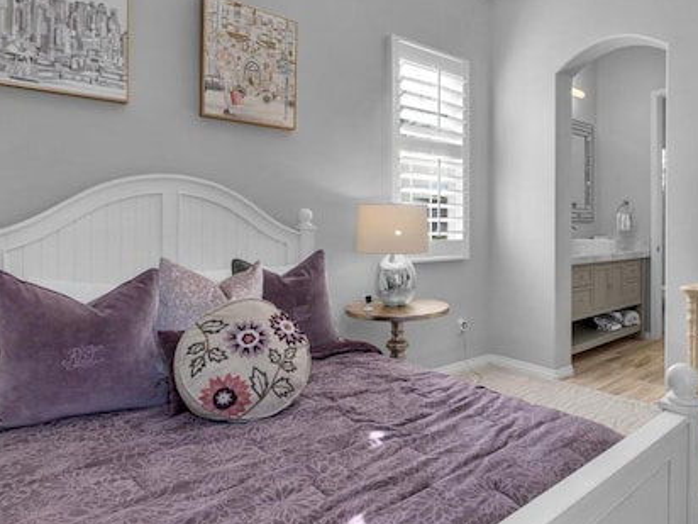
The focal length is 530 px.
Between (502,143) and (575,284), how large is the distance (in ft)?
4.41

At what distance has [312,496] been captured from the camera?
1.14 metres

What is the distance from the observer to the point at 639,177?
4.85m

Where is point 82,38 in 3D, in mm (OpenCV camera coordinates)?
(-1069, -916, 2280)

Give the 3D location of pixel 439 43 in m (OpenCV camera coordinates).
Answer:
(0.64, -1.53, 3.58)

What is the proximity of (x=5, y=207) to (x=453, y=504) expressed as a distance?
79.7 inches

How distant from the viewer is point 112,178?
242 cm

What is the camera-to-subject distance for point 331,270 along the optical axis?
10.4 ft

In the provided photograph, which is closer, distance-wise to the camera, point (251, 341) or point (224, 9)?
point (251, 341)

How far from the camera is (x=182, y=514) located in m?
1.09

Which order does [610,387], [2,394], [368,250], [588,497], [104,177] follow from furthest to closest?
[610,387]
[368,250]
[104,177]
[2,394]
[588,497]

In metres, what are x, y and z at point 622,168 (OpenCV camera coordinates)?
(2.77, -0.94, 5.01)

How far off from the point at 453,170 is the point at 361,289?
3.73ft

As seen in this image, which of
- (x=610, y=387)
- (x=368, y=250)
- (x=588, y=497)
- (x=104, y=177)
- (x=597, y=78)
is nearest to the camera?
(x=588, y=497)

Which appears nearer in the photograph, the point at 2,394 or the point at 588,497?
the point at 588,497

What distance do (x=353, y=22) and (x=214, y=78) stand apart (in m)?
1.02

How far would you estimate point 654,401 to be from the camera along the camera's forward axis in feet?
10.4

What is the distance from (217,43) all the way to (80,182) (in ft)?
2.95

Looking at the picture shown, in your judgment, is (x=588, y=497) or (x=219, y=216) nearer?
(x=588, y=497)

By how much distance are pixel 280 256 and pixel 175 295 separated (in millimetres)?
830

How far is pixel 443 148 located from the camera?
364 centimetres

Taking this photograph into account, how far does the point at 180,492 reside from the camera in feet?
3.93

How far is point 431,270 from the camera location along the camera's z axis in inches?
143
